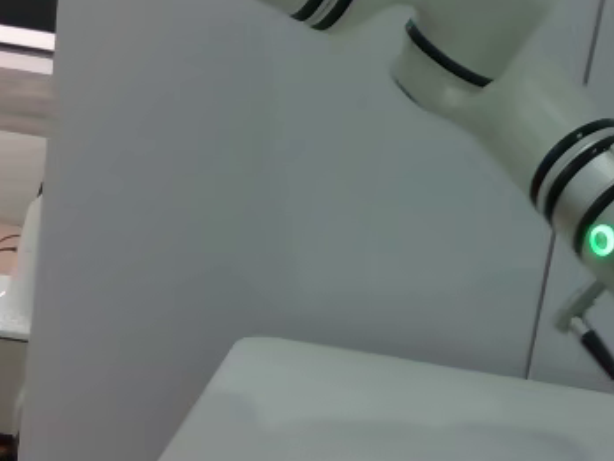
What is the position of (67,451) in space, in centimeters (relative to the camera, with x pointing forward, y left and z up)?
(90.5, 19.4, -18.1)

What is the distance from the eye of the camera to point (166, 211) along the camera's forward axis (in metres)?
0.838

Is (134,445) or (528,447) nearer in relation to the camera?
(528,447)

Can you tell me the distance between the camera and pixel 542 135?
0.527 meters

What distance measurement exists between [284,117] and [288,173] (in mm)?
43

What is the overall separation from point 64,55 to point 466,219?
1.065 feet

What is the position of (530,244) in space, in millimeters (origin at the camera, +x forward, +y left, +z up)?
(812, -172, -11)

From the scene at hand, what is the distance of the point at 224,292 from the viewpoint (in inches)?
33.44

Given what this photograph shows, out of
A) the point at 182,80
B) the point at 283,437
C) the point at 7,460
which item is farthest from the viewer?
the point at 7,460

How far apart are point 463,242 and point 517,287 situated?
0.056 m

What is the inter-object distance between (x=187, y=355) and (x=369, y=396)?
189 millimetres

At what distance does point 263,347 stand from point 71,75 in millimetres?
249

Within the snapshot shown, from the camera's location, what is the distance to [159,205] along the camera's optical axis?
32.97 inches

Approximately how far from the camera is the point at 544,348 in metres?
0.833

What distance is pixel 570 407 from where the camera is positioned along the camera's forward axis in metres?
0.781

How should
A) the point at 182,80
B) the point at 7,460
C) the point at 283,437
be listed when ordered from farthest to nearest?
the point at 7,460
the point at 182,80
the point at 283,437

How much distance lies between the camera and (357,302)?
2.755 ft

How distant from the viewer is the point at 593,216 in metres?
0.504

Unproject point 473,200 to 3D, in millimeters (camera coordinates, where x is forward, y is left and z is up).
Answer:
(808, -127, 23)

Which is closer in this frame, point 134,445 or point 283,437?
point 283,437

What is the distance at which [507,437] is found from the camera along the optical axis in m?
0.706

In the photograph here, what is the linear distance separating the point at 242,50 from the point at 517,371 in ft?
1.077

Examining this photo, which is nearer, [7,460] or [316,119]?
[316,119]
